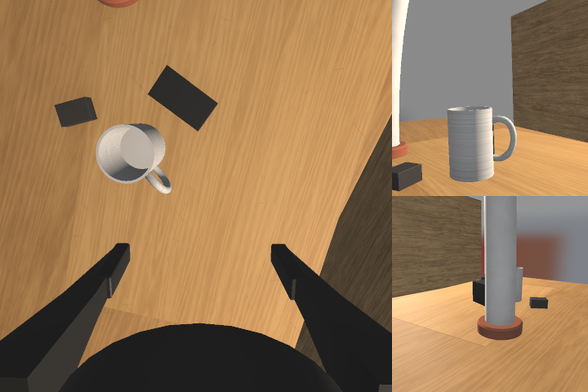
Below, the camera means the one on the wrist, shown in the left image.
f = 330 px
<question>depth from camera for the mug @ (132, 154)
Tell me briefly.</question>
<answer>I'd say 47.4 centimeters.</answer>
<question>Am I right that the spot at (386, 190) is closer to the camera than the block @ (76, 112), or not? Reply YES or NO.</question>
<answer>NO</answer>
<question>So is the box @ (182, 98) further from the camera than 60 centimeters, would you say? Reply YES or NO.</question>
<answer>NO</answer>
